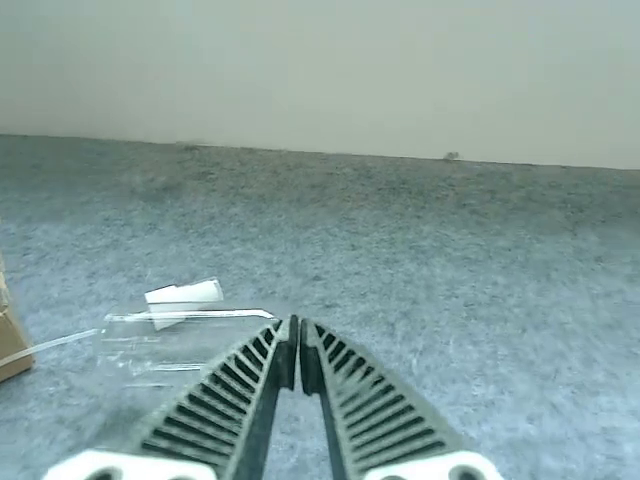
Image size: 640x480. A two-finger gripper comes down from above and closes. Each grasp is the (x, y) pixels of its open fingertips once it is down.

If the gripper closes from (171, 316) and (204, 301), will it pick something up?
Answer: No

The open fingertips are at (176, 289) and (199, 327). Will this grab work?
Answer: Yes

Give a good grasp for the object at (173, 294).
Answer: [[174, 277], [202, 345]]

